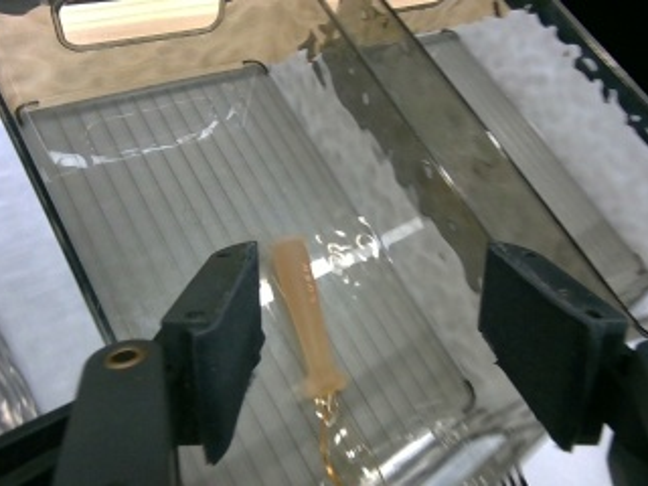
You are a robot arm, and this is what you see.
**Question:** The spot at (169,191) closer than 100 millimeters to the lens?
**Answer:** No.

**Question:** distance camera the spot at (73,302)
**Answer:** Roughly 200 millimeters.

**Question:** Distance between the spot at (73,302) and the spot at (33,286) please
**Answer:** Roughly 19 millimeters.

